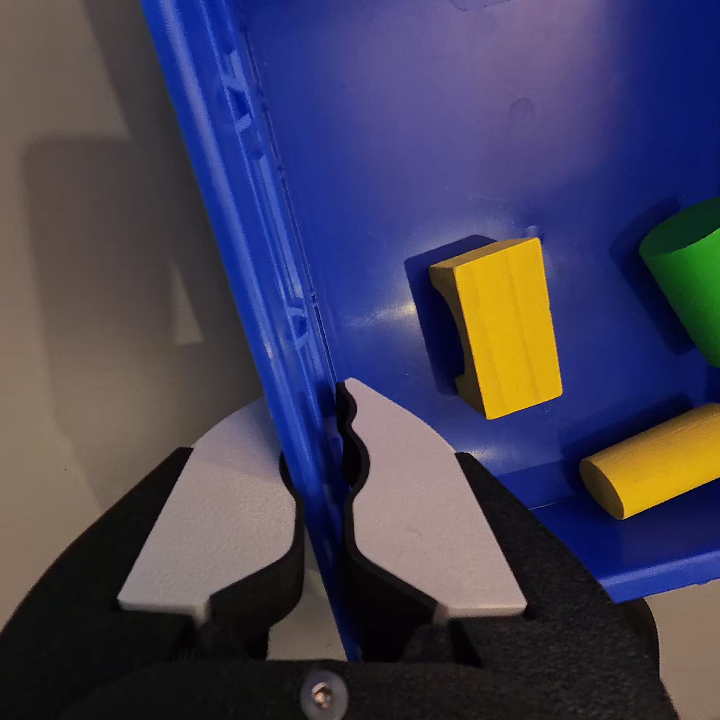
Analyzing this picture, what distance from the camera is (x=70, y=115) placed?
14.9 cm

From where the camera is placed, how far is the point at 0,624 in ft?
0.600

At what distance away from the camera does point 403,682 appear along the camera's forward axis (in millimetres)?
47

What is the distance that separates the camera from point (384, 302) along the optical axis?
0.178 meters

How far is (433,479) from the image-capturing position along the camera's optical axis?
0.087m

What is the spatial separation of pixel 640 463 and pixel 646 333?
0.193ft

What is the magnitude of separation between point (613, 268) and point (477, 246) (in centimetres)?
6.1

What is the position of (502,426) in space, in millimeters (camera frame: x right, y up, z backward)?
(67, -34, -198)

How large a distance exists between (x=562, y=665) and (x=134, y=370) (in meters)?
0.174

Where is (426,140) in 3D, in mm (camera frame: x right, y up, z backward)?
(24, 80, -169)

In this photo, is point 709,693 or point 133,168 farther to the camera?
point 709,693

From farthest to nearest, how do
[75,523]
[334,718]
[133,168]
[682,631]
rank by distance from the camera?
[682,631] > [75,523] > [133,168] > [334,718]

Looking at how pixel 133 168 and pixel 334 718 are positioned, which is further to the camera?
pixel 133 168

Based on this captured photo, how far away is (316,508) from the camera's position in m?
0.089

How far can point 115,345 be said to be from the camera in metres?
0.166

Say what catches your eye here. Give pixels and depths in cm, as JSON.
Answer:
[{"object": "green cylinder", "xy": [718, 285], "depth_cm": 16.7}, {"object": "blue plastic bin", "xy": [422, 132], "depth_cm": 16.8}, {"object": "yellow half-round block", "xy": [670, 460], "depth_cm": 18.4}, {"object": "yellow arch block", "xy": [501, 328], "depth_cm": 15.5}]

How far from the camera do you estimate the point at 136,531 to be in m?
0.068

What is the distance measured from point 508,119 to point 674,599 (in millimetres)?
272
